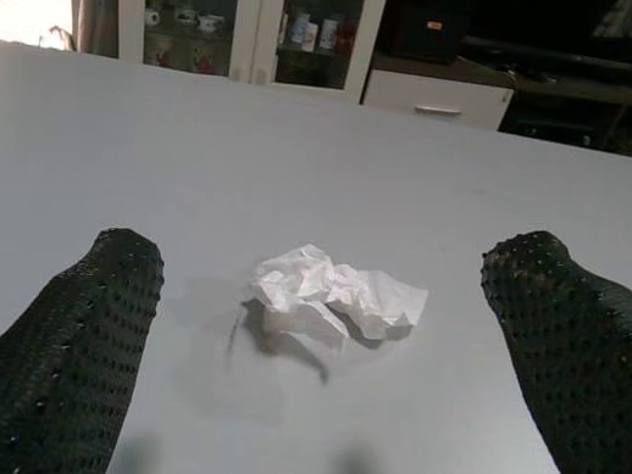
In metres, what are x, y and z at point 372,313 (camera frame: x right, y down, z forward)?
(0.026, 0.035, 0.232)

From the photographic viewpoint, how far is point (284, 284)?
0.230 meters

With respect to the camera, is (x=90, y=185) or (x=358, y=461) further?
(x=90, y=185)

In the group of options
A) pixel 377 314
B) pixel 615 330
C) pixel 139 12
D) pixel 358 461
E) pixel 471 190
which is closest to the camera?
pixel 615 330

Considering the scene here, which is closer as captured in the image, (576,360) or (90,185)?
(576,360)

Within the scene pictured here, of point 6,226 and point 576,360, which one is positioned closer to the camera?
point 576,360

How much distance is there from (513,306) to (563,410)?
2.1cm

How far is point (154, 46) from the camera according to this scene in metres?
1.168

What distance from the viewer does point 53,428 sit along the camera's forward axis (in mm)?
60

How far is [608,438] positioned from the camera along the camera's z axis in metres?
0.071

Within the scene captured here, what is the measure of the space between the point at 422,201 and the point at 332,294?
0.178 metres

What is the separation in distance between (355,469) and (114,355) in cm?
13.5

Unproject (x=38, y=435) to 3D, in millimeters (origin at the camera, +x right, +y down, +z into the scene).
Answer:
(-32, 23, 57)

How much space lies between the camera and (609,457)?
71mm

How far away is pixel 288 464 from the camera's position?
180mm

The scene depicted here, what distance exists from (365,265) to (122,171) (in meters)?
0.179

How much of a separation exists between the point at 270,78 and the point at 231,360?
1.151 meters

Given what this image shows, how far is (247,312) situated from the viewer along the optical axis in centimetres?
24.1

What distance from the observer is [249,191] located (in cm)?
34.5

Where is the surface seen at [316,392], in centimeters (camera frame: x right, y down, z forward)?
(0.0, 6.4, 20.9)

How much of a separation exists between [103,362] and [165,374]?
0.454ft

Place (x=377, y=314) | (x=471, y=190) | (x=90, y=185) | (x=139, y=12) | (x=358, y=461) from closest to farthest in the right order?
(x=358, y=461), (x=377, y=314), (x=90, y=185), (x=471, y=190), (x=139, y=12)

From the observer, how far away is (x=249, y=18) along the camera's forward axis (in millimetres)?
1163
